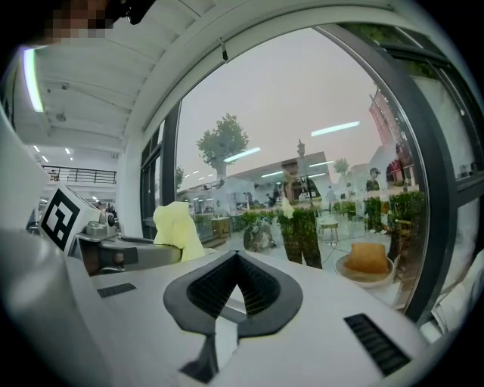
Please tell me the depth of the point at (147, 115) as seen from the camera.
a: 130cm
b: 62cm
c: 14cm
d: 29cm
a
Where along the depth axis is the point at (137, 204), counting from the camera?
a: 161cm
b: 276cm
a
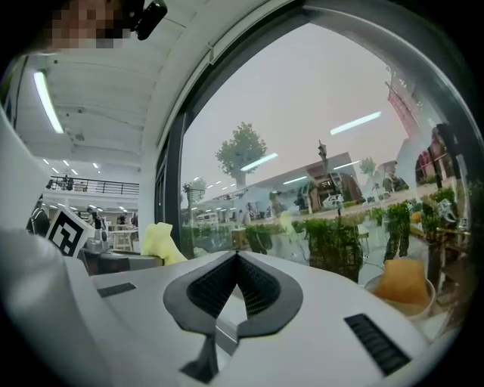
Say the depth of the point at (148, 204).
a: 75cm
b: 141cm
b
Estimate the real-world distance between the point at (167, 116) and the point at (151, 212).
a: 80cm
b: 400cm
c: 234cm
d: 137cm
d
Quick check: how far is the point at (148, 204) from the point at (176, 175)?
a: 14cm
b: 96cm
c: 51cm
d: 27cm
b
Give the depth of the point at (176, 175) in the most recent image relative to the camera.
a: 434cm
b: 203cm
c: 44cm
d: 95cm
d
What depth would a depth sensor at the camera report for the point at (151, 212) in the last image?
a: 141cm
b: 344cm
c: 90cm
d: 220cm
a
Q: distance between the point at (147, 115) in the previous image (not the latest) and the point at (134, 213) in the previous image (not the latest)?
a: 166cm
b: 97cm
a
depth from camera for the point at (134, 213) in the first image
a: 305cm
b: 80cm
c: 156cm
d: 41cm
c
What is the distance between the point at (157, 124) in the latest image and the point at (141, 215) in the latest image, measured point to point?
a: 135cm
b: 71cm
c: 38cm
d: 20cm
a
